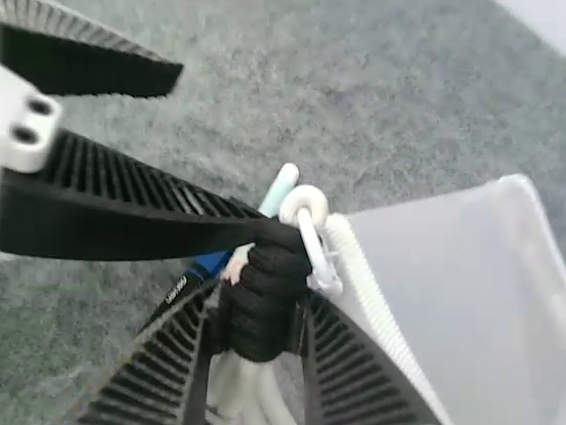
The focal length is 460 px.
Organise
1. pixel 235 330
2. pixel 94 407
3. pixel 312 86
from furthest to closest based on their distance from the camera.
pixel 312 86 → pixel 235 330 → pixel 94 407

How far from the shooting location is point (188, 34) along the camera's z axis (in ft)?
1.07

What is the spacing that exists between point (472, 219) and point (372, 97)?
110 millimetres

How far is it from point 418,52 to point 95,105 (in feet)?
0.79

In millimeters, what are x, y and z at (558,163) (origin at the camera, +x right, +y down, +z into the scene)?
(204, -36, 341)

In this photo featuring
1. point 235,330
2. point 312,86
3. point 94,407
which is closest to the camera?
point 94,407

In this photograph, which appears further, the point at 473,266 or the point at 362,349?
the point at 473,266

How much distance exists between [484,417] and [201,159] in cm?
22.0

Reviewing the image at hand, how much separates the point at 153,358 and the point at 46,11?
0.369 ft

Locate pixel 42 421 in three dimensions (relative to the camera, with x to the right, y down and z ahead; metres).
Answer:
(-0.110, 0.095, 0.211)

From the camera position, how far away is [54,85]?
0.15 metres

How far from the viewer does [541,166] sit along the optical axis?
0.34 meters

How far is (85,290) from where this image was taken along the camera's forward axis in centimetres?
23.8

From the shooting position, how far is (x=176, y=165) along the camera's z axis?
27.7cm

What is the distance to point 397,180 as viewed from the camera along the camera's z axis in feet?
1.00

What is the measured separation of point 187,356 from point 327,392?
0.03m

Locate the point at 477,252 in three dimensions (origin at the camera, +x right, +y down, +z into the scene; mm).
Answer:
(127, 26, 300)

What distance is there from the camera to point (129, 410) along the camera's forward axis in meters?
0.08

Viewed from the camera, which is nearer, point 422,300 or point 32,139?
point 32,139

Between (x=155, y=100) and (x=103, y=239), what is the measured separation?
8.17 inches

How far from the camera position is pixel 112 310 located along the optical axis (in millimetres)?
236

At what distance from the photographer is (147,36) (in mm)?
320

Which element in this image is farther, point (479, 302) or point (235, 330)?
point (479, 302)
